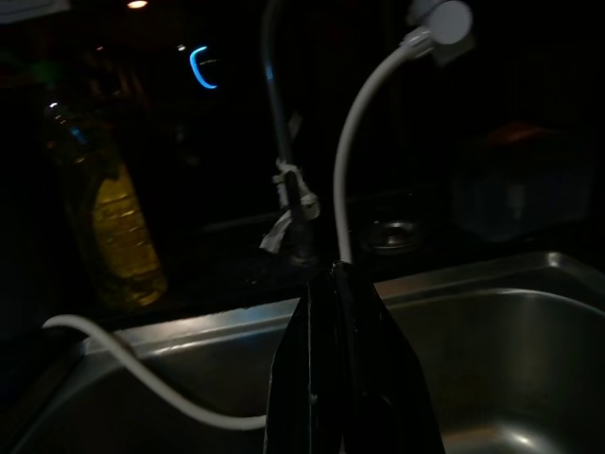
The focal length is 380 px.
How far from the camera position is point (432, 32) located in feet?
0.921

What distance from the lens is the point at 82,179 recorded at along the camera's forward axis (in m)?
0.406

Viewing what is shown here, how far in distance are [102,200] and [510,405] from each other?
486mm

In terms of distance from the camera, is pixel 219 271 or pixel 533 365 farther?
pixel 219 271

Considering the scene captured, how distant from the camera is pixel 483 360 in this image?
393 mm

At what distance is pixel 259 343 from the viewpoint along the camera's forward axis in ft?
1.286

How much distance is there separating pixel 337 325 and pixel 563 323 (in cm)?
36.4

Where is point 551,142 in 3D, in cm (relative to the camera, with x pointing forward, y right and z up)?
(39.1, 25.6, 7.7)

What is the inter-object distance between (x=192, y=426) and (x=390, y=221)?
0.323 m

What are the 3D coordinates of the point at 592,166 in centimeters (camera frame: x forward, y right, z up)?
(40.1, 30.5, 5.3)

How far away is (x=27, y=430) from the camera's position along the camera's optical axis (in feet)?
1.052

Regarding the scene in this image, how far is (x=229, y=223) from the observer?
490 millimetres

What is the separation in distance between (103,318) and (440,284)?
374 mm

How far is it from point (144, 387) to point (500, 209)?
419 millimetres

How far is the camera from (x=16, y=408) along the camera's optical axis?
12.82 inches

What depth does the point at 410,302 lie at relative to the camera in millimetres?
386

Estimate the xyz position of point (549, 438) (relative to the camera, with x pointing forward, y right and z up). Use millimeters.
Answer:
(376, 245, -219)

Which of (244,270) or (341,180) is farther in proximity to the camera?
(244,270)

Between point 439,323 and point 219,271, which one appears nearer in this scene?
point 439,323

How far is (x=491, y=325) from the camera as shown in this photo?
0.382m

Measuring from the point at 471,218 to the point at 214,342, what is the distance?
1.028ft
